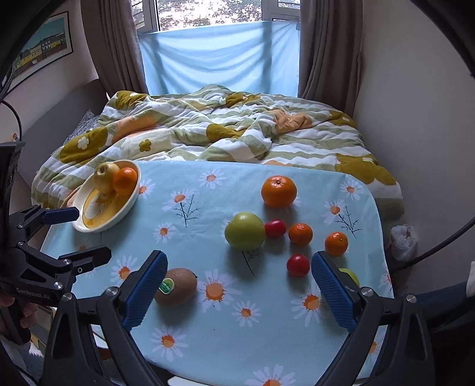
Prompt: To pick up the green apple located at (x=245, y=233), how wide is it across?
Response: 5.1cm

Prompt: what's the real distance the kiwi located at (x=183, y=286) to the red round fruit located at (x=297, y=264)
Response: 14.8cm

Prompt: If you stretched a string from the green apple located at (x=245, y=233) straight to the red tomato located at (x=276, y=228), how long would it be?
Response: 5.2cm

